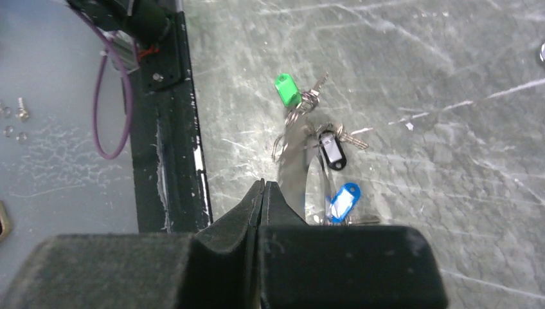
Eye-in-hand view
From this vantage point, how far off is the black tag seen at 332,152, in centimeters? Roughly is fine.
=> 32 cm
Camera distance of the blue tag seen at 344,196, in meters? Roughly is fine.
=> 0.30 m
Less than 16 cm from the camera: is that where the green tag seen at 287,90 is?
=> no
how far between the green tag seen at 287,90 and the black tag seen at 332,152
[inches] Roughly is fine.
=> 4 in
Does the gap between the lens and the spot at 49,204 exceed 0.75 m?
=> no
